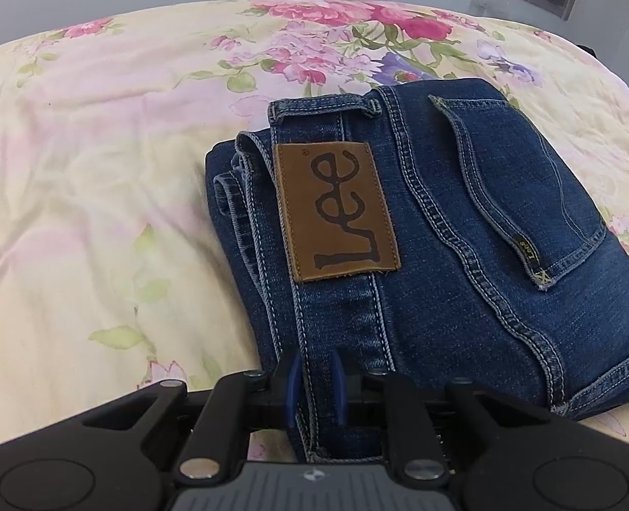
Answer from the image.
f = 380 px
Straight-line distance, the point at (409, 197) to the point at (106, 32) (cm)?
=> 44.6
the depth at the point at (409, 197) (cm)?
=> 20.4
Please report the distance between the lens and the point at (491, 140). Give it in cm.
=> 23.3
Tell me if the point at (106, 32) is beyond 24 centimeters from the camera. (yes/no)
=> Yes
